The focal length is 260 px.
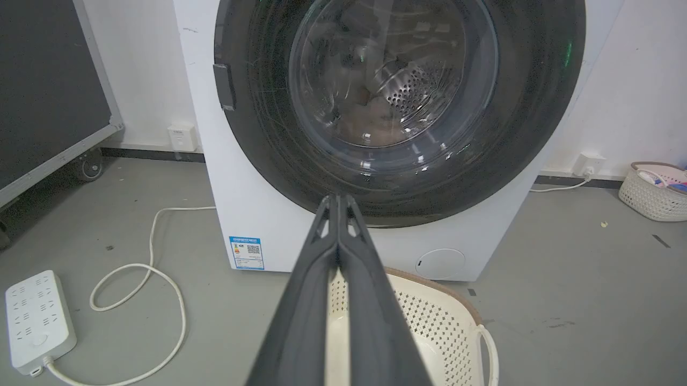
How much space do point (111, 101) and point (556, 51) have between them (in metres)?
1.31

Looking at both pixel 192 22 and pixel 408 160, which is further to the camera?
pixel 408 160

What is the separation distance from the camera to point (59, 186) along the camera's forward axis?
0.91 metres

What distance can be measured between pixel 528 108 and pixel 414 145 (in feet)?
0.58

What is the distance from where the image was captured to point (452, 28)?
369mm

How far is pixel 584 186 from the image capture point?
3.660ft

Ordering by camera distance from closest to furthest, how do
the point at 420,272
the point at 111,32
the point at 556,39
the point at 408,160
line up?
1. the point at 556,39
2. the point at 408,160
3. the point at 420,272
4. the point at 111,32

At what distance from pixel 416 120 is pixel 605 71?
93.6 cm

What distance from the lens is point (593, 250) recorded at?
2.637ft

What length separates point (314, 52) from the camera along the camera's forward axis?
392 mm

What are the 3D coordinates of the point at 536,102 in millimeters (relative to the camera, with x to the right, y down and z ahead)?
(267, -117, 350)

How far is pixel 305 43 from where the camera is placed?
0.38m

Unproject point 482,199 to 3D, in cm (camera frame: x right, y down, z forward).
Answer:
(23.6, 2.0, 43.8)

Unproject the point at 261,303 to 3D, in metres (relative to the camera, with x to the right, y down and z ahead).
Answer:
(-0.186, 0.266, 0.600)

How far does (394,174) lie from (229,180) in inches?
11.91

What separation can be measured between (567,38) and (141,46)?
1.14 m

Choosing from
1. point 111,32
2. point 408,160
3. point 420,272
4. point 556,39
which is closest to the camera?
point 556,39

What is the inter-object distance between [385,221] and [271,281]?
1.157 feet

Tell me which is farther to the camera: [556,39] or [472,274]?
[472,274]

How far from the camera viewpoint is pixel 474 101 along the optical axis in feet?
1.34

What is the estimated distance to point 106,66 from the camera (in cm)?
89.3

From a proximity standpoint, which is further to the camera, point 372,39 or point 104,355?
point 104,355

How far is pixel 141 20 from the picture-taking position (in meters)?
0.81
